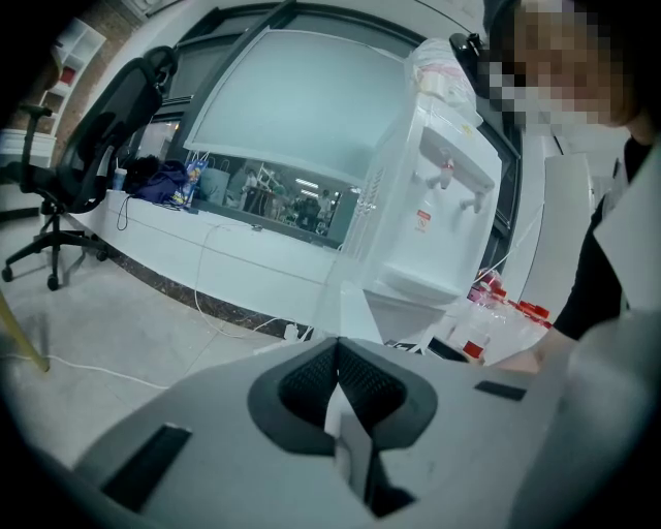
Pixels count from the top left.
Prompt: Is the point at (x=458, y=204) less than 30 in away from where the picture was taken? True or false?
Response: True

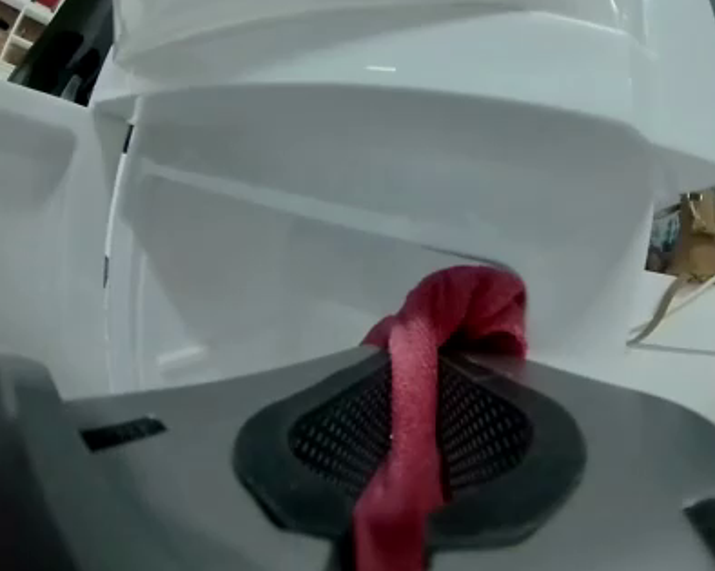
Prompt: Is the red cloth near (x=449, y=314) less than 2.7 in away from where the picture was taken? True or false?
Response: False

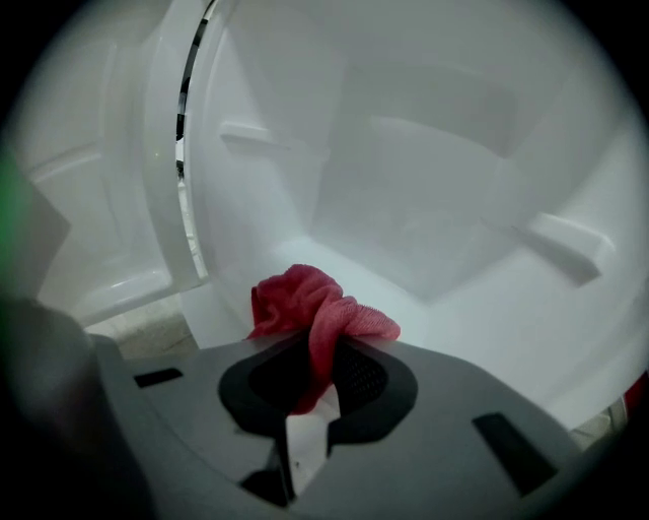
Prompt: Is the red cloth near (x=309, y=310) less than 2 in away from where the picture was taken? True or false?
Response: False

